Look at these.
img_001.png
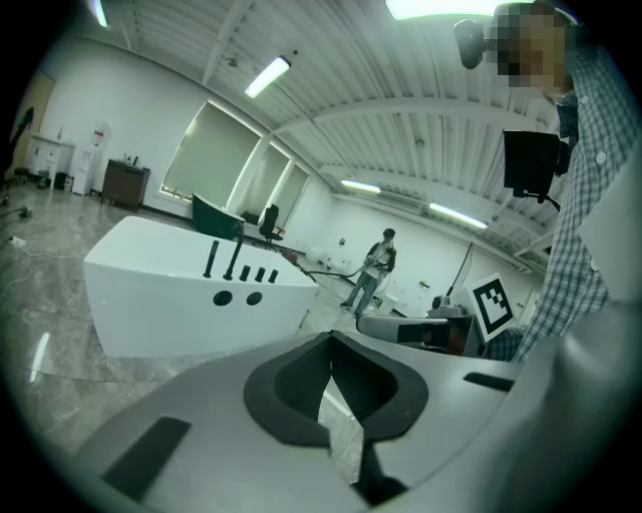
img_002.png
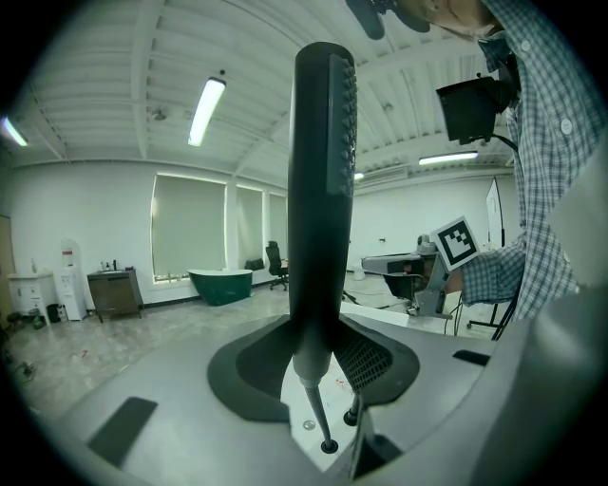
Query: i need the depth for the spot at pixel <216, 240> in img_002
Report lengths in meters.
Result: 3.08 m, roughly.
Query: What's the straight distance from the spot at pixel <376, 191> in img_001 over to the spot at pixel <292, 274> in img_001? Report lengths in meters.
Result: My estimate is 3.65 m.
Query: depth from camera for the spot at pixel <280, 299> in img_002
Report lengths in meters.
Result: I'd say 2.79 m.
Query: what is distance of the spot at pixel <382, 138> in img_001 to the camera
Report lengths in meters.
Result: About 2.17 m from the camera.
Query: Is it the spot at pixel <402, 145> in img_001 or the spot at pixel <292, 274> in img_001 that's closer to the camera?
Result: The spot at pixel <292, 274> in img_001 sits closer.
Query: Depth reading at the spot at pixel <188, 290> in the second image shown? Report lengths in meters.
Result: Its depth is about 2.40 m.
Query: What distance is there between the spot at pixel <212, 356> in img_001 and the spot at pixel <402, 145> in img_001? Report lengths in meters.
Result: It's about 3.50 m.
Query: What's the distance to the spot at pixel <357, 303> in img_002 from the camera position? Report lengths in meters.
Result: The spot at pixel <357, 303> in img_002 sits about 2.50 m away.
